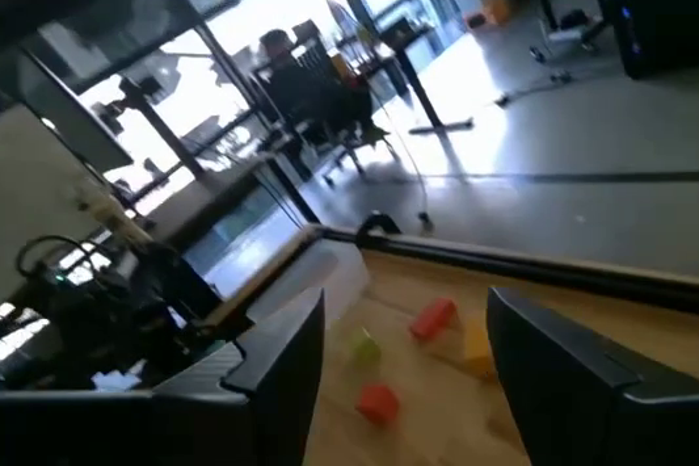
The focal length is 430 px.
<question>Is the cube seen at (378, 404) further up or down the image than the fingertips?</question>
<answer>down</answer>
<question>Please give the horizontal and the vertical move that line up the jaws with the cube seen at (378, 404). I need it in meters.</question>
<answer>0.00 m left, 0.28 m down</answer>
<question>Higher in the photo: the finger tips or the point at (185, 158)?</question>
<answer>the point at (185, 158)</answer>
